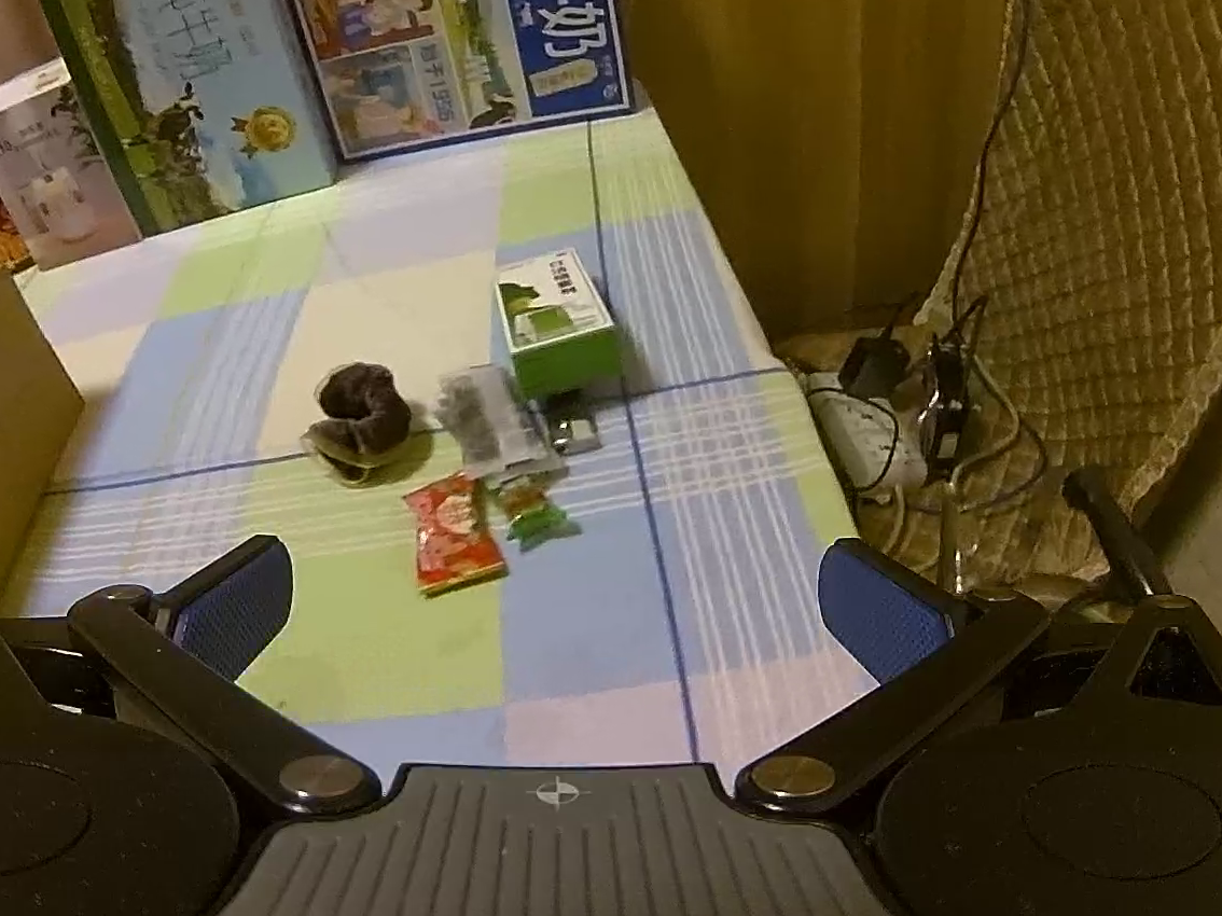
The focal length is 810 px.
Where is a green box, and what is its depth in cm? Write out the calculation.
Pixel: (560, 332)
Endpoints: (504, 338), (606, 307)
Apparent span = sqrt((606 - 504)**2 + (338 - 307)**2) = 107 px
Real span ~ 5.7 cm
Depth = focal length * real span / apparent span = 810 * 5.7 / 107 = 43.1 cm
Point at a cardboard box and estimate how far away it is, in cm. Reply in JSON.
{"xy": [178, 40], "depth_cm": 59.7}
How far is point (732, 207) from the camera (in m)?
0.918
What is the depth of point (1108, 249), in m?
0.617
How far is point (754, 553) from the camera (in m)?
0.357
